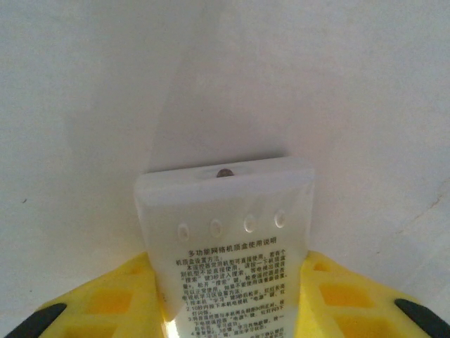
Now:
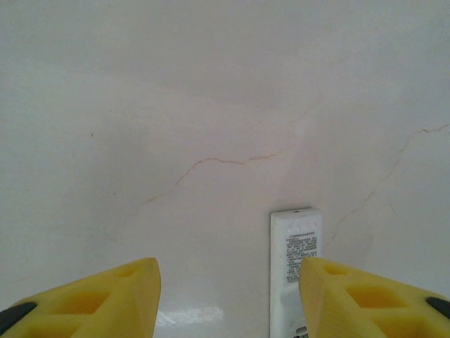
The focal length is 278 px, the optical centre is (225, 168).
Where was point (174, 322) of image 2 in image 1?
out of view
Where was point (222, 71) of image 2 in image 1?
out of view
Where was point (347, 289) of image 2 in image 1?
on the gripper
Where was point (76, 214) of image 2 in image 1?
out of view
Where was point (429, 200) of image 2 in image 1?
out of view
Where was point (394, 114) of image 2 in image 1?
out of view
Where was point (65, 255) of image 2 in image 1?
out of view
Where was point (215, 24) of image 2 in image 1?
out of view
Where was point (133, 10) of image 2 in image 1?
out of view
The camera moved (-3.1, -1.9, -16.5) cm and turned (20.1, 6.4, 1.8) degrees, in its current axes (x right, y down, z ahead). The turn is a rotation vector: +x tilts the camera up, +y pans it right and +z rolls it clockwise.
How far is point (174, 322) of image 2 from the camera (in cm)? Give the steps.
In image 1: out of view, so can't triangulate
Estimated depth ≈ 23.0 cm
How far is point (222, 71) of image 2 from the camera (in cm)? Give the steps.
In image 1: out of view, so can't triangulate
Estimated depth ≈ 22.1 cm
